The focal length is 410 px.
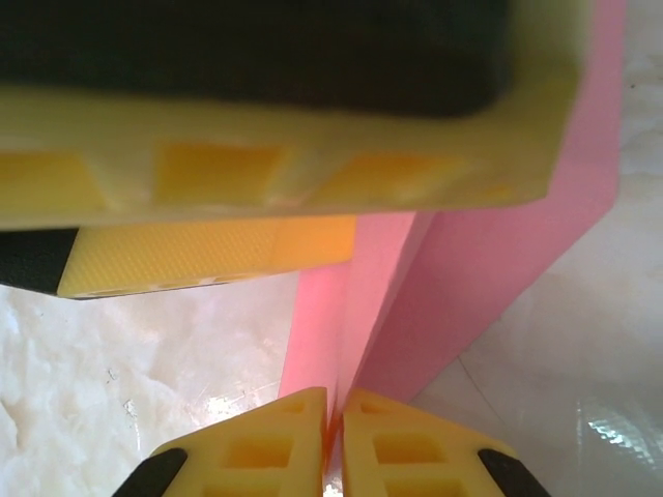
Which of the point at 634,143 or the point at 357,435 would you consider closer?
the point at 357,435

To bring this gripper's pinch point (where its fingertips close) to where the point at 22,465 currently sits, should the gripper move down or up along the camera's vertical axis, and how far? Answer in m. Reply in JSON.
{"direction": "down", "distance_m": 0.046}

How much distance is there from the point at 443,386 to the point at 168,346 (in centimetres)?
9.4

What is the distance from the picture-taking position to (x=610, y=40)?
0.109 meters

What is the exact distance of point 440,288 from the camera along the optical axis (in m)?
0.112

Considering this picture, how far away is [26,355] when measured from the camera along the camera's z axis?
16.8 cm

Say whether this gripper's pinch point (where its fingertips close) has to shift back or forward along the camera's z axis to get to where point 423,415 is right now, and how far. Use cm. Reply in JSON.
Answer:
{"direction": "back", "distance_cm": 1.9}

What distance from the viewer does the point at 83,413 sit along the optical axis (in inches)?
5.91

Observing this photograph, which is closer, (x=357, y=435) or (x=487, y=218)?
(x=357, y=435)

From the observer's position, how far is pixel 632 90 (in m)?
0.107

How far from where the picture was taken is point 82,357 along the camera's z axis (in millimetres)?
156

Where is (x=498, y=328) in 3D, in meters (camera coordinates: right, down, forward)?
(0.043, 0.020, 0.106)

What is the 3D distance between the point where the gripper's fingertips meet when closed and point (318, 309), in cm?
3.7

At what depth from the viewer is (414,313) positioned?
0.371ft

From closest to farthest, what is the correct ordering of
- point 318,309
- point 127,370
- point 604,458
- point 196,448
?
point 196,448
point 604,458
point 318,309
point 127,370

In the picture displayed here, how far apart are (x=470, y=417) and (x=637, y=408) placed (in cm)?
3.7

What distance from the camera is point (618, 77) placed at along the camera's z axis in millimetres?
108

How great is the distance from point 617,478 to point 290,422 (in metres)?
0.076

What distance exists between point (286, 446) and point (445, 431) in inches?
1.07

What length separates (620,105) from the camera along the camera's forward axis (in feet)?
0.348

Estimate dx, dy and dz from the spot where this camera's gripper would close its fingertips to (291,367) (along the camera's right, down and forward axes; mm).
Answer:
(-13, 0, 31)

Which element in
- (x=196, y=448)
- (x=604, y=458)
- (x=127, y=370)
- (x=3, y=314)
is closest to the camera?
(x=196, y=448)

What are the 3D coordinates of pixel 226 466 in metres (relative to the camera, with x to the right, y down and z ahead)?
(-0.016, 0.033, 0.062)

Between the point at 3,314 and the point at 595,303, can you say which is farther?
the point at 3,314

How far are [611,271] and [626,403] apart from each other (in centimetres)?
3.1

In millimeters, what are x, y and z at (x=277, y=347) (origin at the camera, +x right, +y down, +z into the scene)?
(-17, 30, 127)
